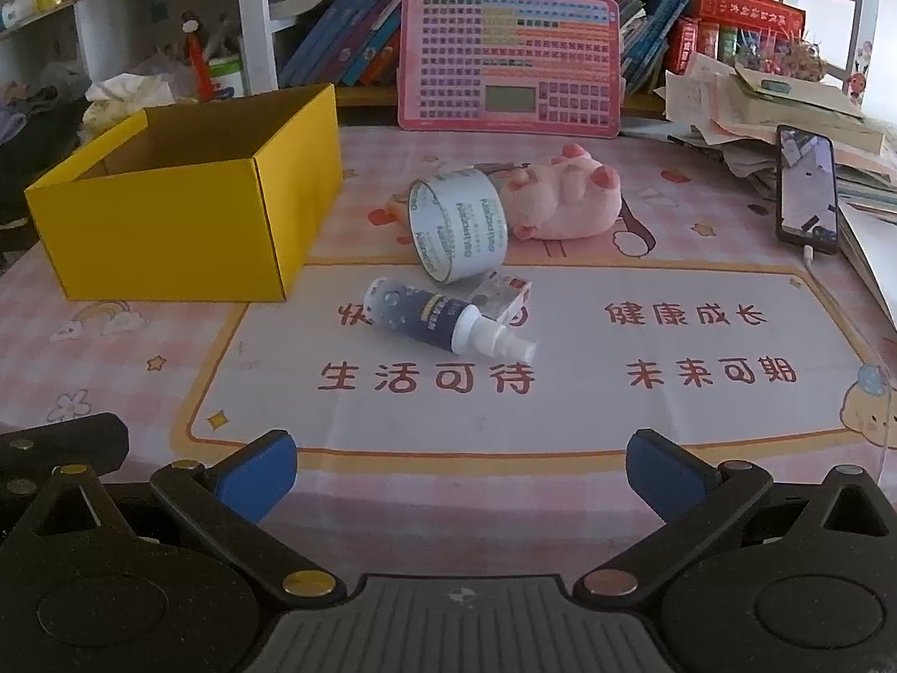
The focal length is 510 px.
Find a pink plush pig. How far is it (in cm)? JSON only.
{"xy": [569, 197], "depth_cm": 41.0}
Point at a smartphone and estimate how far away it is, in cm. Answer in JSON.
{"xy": [805, 157], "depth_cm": 46.8}
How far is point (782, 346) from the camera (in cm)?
34.0
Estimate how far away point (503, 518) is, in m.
0.246
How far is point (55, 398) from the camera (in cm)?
28.9
